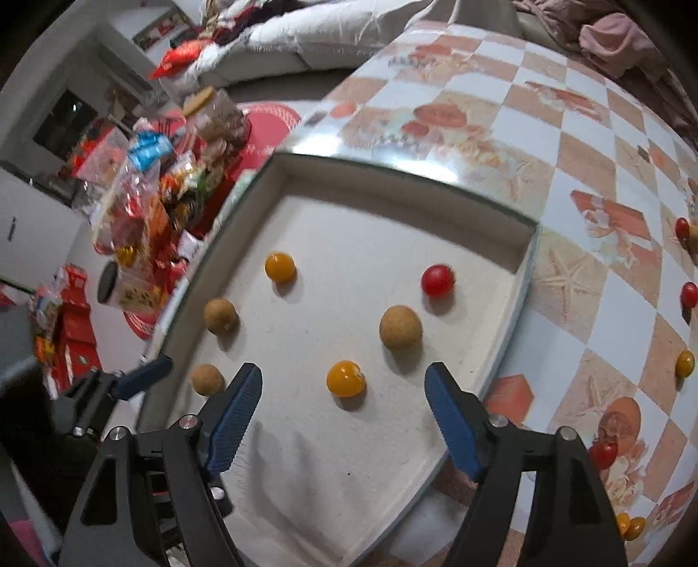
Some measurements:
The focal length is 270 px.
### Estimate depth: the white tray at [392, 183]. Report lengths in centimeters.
approx. 16.7 cm

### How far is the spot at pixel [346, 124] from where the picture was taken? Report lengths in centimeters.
approx. 22.9 cm

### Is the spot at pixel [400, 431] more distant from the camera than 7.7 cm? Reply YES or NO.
YES

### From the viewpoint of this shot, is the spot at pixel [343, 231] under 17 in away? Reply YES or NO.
YES

